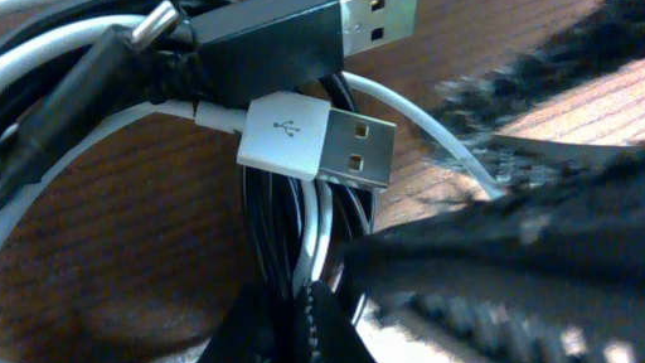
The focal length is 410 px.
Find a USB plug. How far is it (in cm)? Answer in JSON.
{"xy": [310, 141], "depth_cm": 7.5}
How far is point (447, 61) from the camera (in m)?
0.111
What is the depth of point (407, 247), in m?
0.060
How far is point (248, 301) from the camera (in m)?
0.081
